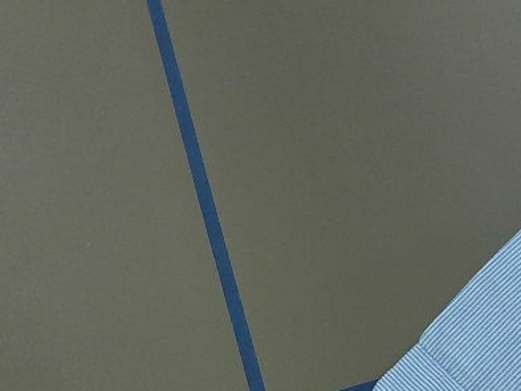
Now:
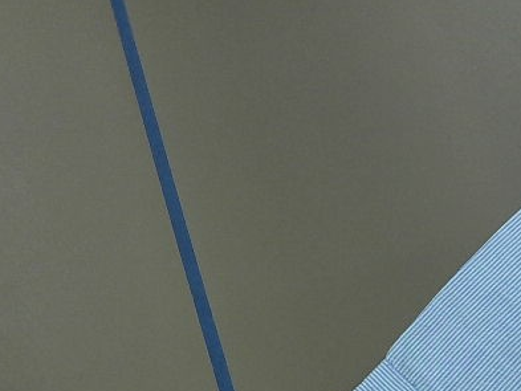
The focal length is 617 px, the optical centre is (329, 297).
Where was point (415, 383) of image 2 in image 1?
[449, 369]
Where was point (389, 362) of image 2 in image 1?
[422, 346]
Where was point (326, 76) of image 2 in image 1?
[362, 44]
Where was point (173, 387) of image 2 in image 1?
[196, 367]
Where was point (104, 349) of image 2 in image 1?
[125, 325]
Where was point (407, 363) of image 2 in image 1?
[441, 348]
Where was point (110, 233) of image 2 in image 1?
[133, 205]
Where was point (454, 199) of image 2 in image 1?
[494, 177]
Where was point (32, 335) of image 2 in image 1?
[51, 310]
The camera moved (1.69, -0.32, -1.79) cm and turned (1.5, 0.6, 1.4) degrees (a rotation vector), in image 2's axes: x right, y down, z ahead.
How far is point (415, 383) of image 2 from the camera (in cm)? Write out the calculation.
In image 1: (449, 369)
Lens distortion: small
With the camera's turn undone = (449, 369) rotated by (-1.5, -0.6, -1.4) degrees = (445, 382)
Parallax in x = 445 − 415 = 30 px
Pixels from centre = 445 − 329 = 116 px
Depth = (focal length × move right − pixels from centre × move ahead) ÷ parallax = (617 × 1.69 − 116 × (-1.79)) ÷ 30 = (1042.73 − (-207.64)) ÷ 30 = 1250.37 ÷ 30 = 41.7 cm
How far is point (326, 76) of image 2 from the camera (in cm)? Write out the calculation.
In image 1: (362, 44)
Lens distortion: small
With the camera's turn undone = (362, 44) rotated by (-1.5, -0.6, -1.4) degrees = (349, 62)
Parallax in x = 349 − 326 = 23 px
Pixels from centre = 349 − 329 = 20 px
Depth = (focal length × move right − pixels from centre × move ahead) ÷ parallax = (617 × 1.69 − 20 × (-1.79)) ÷ 23 = (1042.73 − (-35.8)) ÷ 23 = 1078.53 ÷ 23 = 46.9 cm
